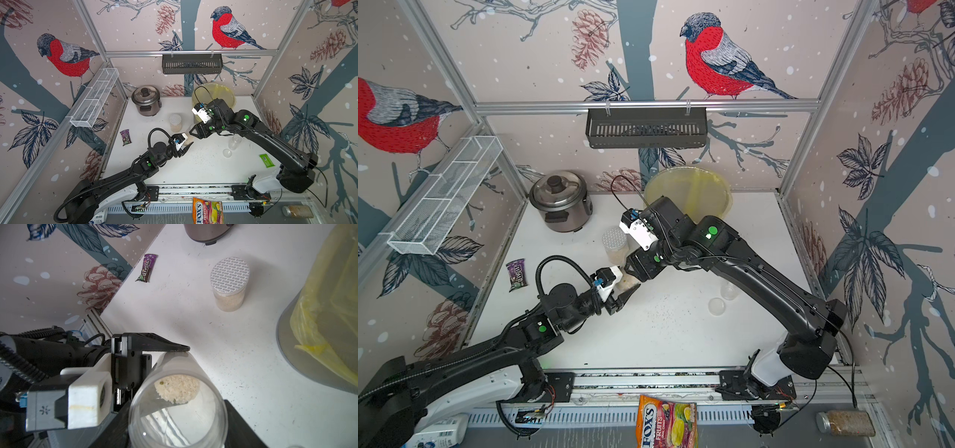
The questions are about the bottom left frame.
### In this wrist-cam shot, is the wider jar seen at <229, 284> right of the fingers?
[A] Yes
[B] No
A

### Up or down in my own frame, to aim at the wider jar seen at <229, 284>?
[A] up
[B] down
A

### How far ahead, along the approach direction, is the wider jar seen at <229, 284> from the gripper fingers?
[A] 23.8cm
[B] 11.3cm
A

